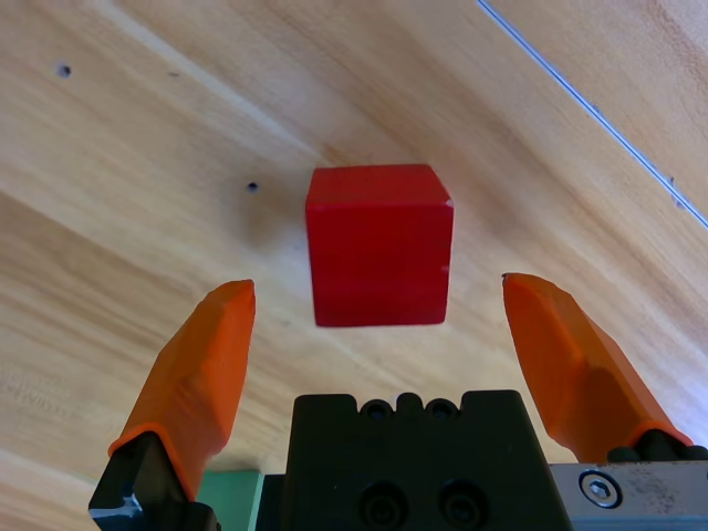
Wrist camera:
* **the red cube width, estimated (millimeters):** 39
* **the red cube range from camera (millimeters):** 121
